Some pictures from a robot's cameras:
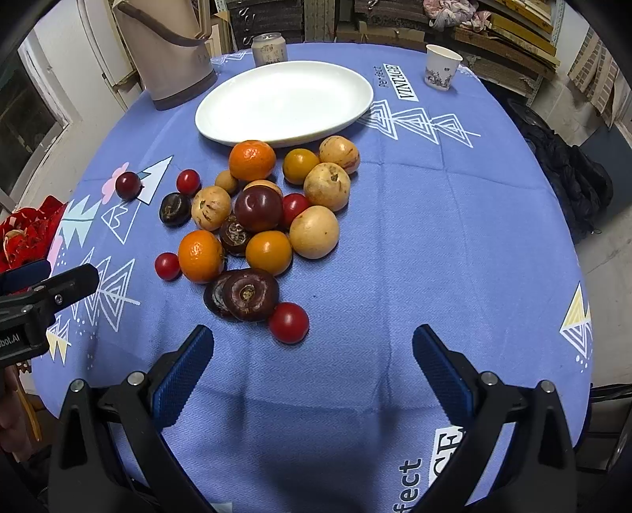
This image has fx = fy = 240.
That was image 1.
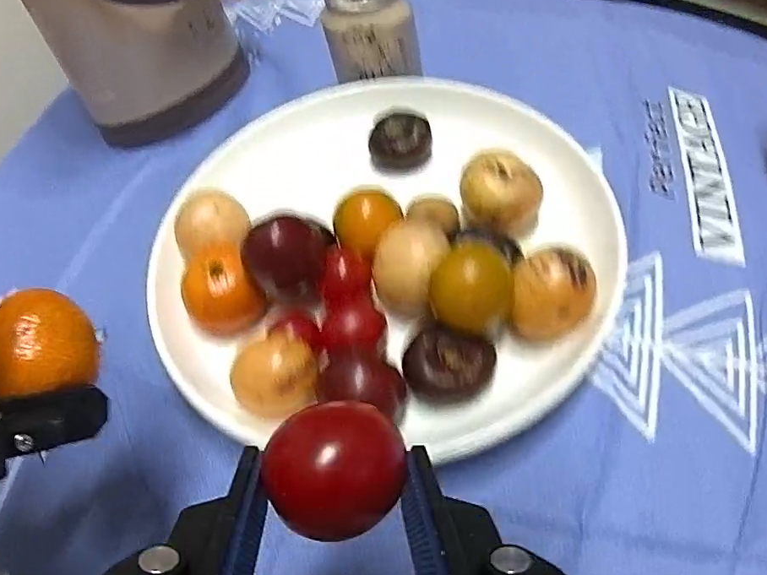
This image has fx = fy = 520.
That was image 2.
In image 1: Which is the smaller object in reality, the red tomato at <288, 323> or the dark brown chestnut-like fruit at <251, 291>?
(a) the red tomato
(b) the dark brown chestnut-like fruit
a
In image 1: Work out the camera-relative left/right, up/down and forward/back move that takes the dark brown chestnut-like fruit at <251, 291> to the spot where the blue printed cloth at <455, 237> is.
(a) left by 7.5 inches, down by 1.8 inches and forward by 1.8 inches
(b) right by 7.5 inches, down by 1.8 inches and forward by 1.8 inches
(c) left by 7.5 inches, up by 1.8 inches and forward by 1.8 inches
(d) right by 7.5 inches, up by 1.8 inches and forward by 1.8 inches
d
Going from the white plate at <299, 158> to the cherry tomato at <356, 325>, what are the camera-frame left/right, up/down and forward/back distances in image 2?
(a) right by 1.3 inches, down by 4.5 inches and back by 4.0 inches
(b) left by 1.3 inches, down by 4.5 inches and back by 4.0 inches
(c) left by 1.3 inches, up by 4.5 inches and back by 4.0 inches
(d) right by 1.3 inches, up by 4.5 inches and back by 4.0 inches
a
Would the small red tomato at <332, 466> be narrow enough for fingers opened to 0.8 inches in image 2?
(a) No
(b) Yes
a
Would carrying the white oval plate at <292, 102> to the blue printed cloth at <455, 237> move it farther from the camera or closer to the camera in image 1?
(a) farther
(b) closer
b
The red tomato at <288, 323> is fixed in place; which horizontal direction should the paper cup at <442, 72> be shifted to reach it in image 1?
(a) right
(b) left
b
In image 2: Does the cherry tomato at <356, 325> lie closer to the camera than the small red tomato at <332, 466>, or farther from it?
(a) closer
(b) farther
b
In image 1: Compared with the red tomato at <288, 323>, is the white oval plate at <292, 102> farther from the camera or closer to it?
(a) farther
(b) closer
a
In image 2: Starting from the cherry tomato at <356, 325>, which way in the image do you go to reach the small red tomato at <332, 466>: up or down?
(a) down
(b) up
a
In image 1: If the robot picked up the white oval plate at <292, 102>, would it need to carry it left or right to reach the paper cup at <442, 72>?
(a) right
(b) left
a
